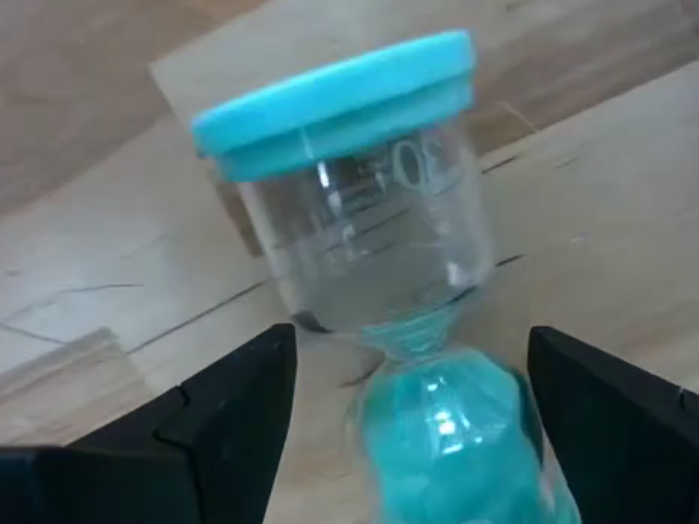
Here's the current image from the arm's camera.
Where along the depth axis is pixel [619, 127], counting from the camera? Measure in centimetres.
It's roughly 9.7 cm from the lens.
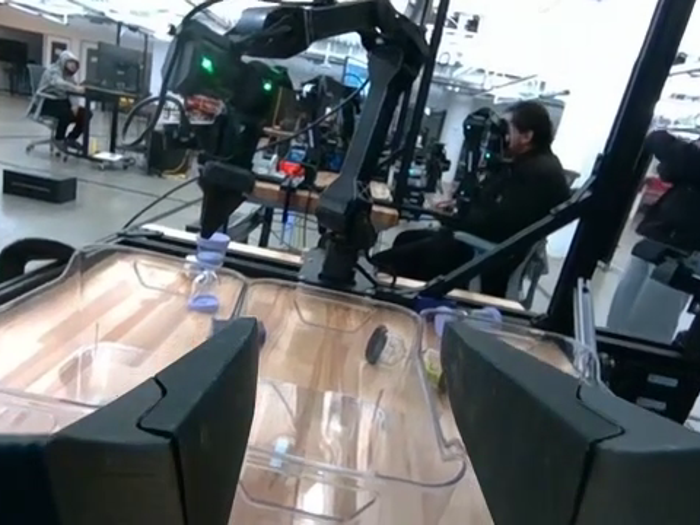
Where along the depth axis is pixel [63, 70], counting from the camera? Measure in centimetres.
It's roughly 436.2 cm from the lens.
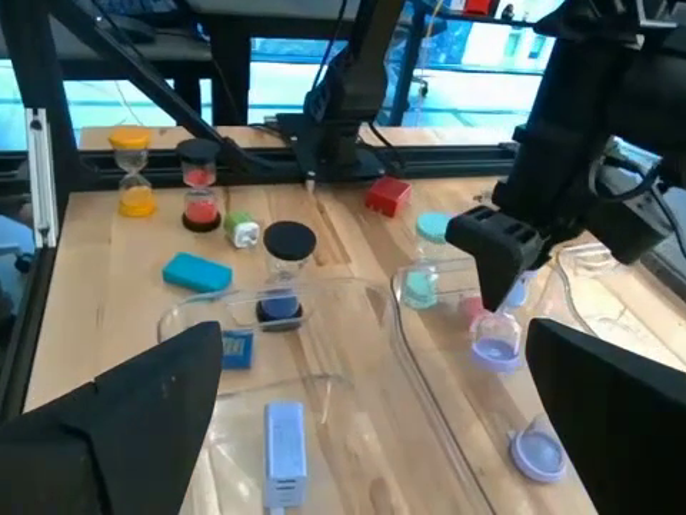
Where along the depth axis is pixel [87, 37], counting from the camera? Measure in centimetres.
It's roughly 47.3 cm from the lens.
